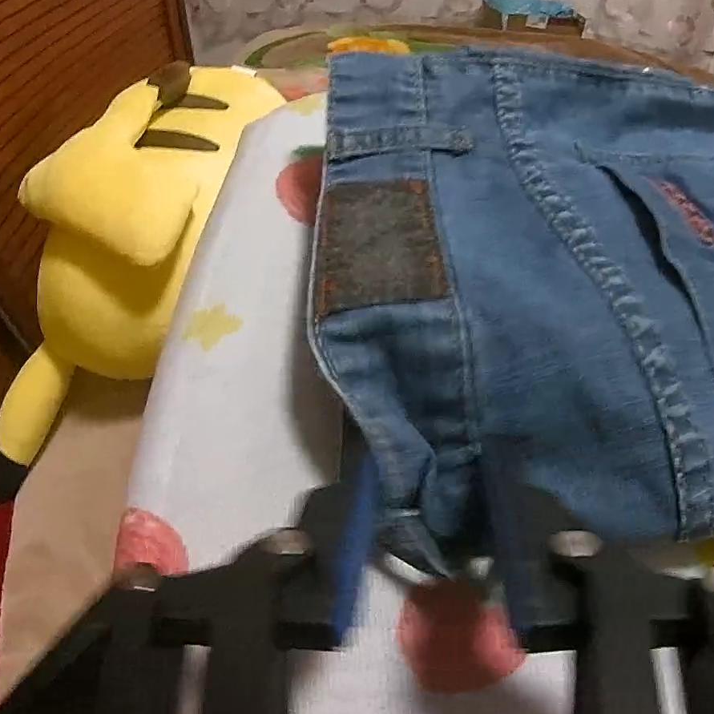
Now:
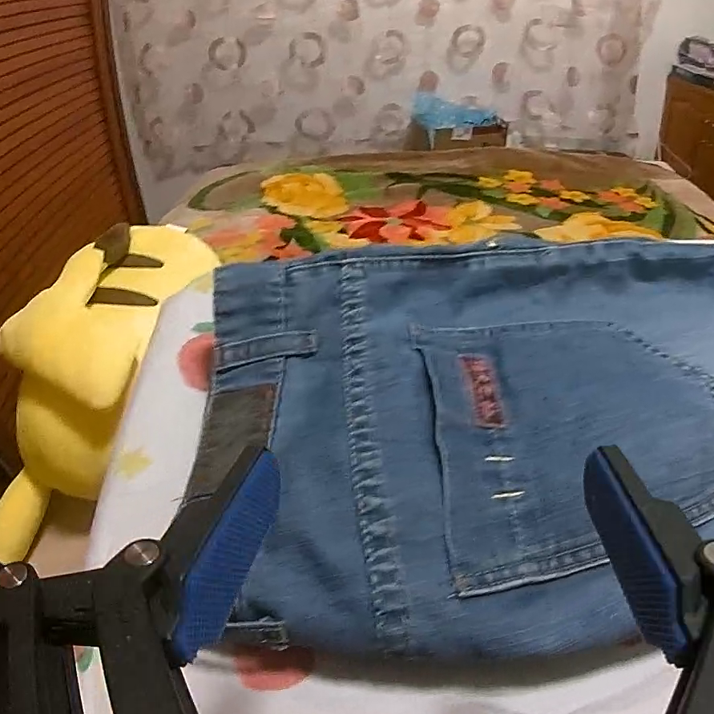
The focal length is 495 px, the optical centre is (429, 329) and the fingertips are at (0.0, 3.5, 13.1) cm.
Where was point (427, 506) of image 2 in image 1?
[687, 335]
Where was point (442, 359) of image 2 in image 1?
[631, 176]
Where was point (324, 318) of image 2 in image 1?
[475, 117]
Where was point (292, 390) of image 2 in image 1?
[452, 188]
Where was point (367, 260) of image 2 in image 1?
[520, 63]
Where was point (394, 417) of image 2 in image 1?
[612, 233]
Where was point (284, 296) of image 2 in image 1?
[422, 88]
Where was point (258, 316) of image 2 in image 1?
[389, 104]
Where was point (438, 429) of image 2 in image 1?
[665, 244]
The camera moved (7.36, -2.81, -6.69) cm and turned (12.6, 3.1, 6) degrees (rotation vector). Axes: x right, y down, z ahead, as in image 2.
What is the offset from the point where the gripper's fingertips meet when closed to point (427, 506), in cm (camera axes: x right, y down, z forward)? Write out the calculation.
In image 1: (687, 335)
Lens distortion: too large to triangulate
Depth by eye ≈ 18.3 cm
Right of the camera ≈ -0.1 cm
Down from the camera ≈ 6.8 cm
Offset = (right, down, depth) − fingertips = (-0.1, 6.8, 18.3) − (0.0, 3.5, 13.1) = (-0.1, 3.3, 5.2) cm
Between the fingers? no
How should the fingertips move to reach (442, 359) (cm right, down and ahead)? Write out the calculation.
In image 1: (631, 176)
Lens distortion: too large to triangulate
Depth by eye ≈ 25.1 cm
Right of the camera = (x − centre x) × depth ÷ focal length = (442 − 429) × 25.1 ÷ 495 = 0.7 cm
Down from the camera = (y − centre y) × depth ÷ focal length = (359 − 329) × 25.1 ÷ 495 = 1.5 cm
Offset = (right, down, depth) − fingertips = (0.7, 1.5, 25.1) − (0.0, 3.5, 13.1) = (0.7, -2.0, 12.0) cm
Between the fingers? no
